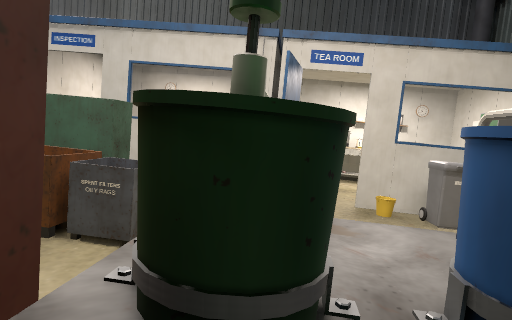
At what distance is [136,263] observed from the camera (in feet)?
0.949

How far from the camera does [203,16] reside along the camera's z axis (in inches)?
355.69

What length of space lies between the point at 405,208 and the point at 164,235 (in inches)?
215.38

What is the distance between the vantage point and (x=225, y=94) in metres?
0.227

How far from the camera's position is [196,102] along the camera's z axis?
23.2 centimetres

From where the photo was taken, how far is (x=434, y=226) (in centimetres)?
444.9

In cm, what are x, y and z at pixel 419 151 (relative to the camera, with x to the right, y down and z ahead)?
(251.5, -13.1, 503.3)

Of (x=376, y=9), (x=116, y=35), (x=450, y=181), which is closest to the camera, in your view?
(x=450, y=181)

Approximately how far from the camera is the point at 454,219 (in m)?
4.332

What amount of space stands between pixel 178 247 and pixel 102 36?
243.14 inches

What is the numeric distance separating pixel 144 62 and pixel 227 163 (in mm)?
5730

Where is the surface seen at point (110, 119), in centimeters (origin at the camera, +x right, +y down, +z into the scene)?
(-156.9, -43.7, 352.8)

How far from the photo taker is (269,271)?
256 millimetres

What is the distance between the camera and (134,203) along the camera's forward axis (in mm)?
2694

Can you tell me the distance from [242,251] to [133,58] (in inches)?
230.29

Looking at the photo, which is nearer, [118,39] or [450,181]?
[450,181]

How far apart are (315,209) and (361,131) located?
866.8cm

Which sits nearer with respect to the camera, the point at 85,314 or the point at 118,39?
the point at 85,314

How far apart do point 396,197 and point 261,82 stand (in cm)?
532.2

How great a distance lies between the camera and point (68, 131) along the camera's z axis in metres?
3.595

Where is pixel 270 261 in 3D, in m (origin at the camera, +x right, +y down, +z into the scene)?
(0.011, 0.079, 0.255)

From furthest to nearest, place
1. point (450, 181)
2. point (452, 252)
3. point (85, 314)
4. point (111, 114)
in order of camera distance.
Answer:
point (450, 181), point (111, 114), point (452, 252), point (85, 314)

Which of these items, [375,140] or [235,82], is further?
[375,140]
